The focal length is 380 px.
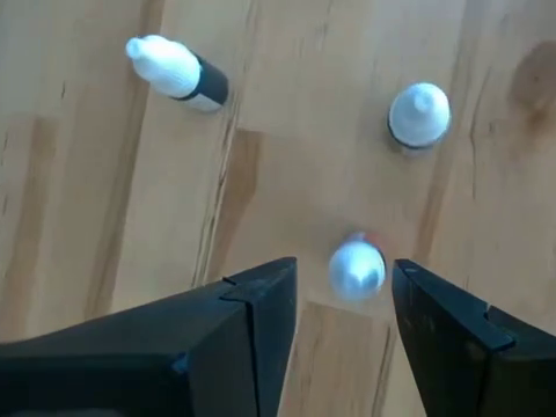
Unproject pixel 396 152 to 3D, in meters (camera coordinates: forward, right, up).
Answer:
(0.143, 0.046, 0.022)

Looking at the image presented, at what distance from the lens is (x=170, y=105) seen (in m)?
0.171

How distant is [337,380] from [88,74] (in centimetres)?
17.6

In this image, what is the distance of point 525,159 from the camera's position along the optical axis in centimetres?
13.0

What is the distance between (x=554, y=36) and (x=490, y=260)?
0.275ft

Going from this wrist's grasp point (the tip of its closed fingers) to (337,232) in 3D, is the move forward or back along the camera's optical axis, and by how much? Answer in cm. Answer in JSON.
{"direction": "forward", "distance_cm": 4.4}

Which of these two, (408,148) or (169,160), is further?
(169,160)

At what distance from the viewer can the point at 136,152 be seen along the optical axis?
177 mm

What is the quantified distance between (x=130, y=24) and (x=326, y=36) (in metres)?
0.090

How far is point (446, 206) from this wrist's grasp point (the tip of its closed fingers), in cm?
5.7

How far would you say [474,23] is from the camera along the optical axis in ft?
0.438

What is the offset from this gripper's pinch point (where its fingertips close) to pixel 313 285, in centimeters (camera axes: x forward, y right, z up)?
(4.7, -0.6, -1.3)

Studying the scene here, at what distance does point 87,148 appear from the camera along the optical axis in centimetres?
18.5

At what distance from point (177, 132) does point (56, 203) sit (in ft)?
0.238

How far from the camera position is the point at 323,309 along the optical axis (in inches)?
6.06

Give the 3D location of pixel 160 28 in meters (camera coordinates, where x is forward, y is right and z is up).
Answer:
(0.171, -0.051, 0.079)

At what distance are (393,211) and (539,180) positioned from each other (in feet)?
0.176

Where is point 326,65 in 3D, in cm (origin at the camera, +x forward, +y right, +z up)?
(15.0, 2.0, 5.7)

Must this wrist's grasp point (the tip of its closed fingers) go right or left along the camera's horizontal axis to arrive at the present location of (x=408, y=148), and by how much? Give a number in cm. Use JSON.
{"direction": "right", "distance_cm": 2.9}

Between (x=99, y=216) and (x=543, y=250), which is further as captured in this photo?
(x=99, y=216)

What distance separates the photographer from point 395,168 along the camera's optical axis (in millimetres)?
144

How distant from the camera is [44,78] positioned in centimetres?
19.0

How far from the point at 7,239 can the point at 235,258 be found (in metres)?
0.122

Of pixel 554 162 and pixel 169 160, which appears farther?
pixel 169 160

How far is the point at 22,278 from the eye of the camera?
0.199 metres
